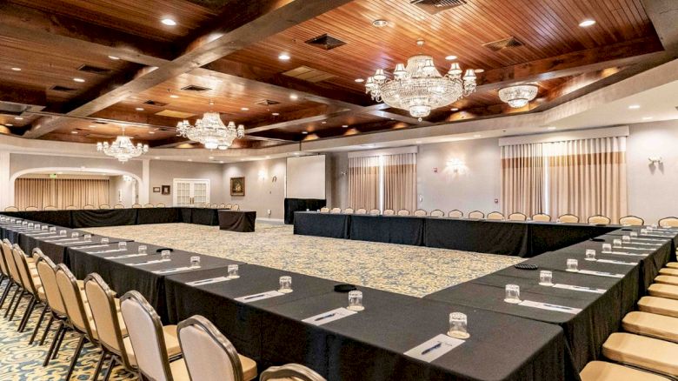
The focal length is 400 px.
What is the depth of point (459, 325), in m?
1.85
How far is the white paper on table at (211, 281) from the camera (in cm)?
293.8
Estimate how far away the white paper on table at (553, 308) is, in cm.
228.9
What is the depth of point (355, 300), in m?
2.30
